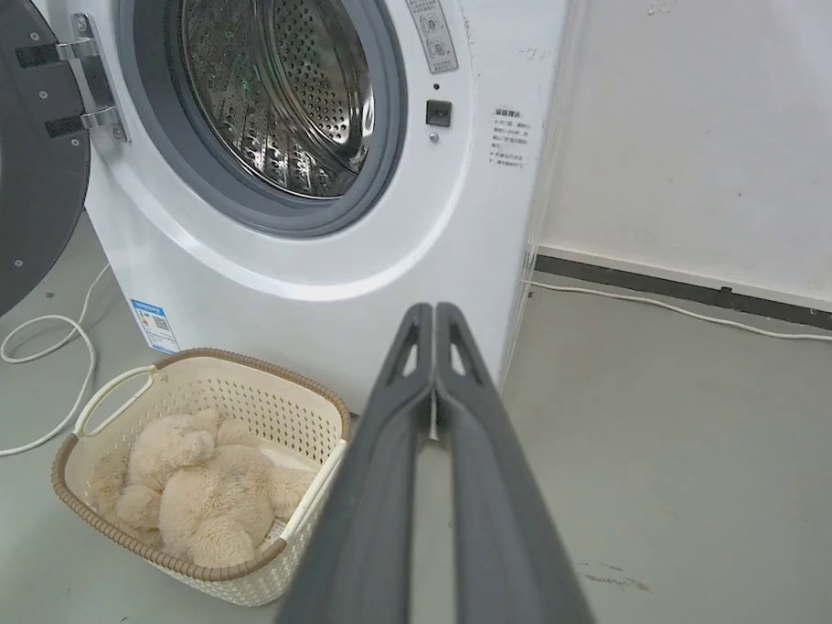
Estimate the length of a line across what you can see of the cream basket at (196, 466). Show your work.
Physical span: about 25.9 cm
Opposite edges: (152, 563), (247, 357)
Span in pixels = sqrt((247 - 152)^2 + (563 - 357)^2) = 227 px
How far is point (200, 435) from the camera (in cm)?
50.5
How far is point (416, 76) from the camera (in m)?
0.390
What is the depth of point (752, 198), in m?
0.812
